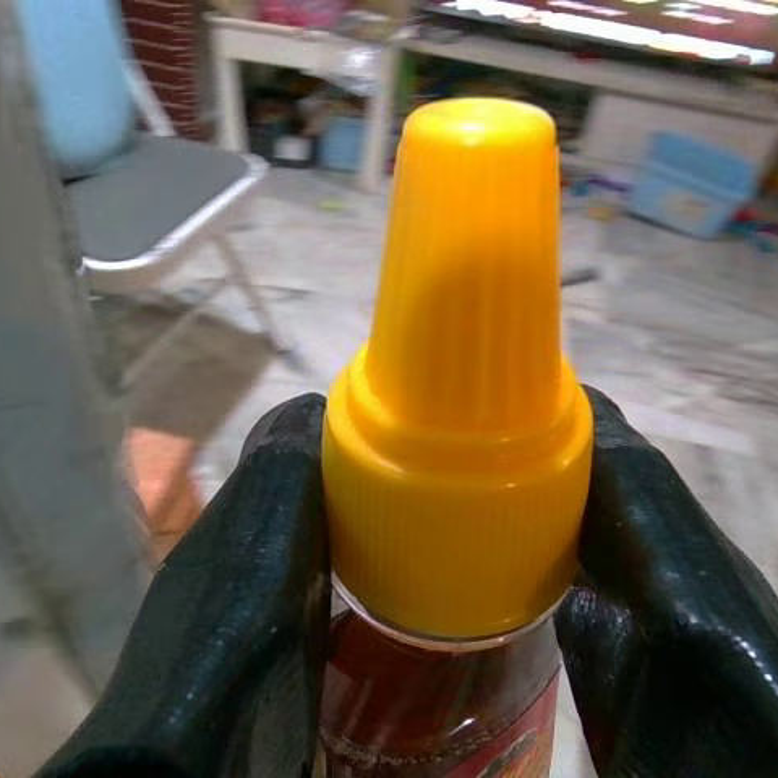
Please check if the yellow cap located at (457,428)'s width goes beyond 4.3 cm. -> No.
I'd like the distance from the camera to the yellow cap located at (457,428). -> ~6 cm.
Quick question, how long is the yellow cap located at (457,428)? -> ~6 cm.
